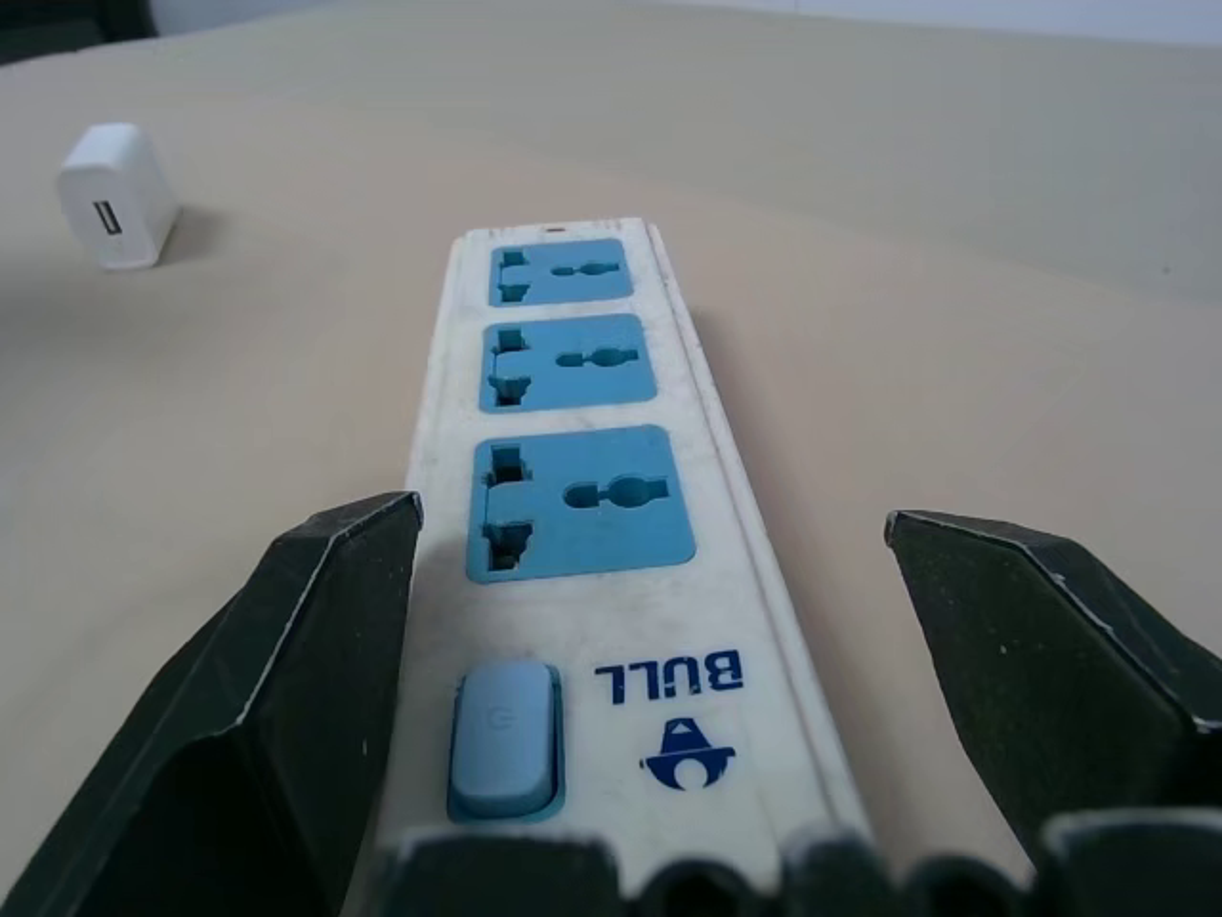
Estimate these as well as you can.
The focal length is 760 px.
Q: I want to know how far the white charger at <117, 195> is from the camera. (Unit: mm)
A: 248 millimetres
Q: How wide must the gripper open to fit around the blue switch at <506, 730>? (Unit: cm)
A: 1.1 centimetres
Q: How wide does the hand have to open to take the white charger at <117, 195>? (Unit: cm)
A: 3.8 centimetres
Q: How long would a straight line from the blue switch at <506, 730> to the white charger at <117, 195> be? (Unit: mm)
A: 254 millimetres
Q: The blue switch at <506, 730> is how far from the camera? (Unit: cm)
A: 8.0 centimetres
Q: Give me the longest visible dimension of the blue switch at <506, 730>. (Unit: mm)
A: 17 millimetres
